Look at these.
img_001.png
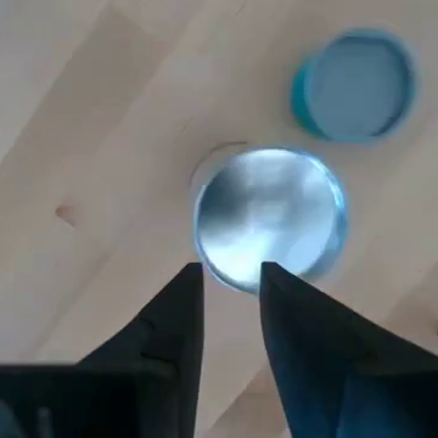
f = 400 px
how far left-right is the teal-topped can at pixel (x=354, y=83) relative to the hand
Right by 3.4 inches.

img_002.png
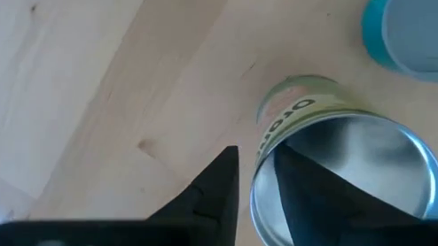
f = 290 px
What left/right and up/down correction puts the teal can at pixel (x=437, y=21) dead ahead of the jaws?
Right by 3.8 inches, up by 1.9 inches.

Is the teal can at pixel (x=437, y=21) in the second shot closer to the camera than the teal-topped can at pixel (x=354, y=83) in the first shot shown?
Yes.

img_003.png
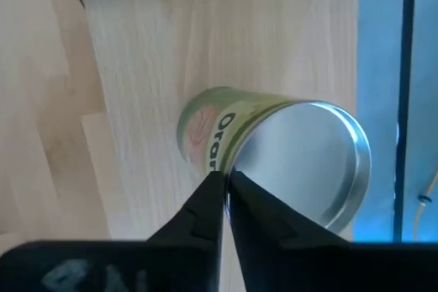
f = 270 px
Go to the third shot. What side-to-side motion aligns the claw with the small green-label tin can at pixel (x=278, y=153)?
Right by 1.1 inches.

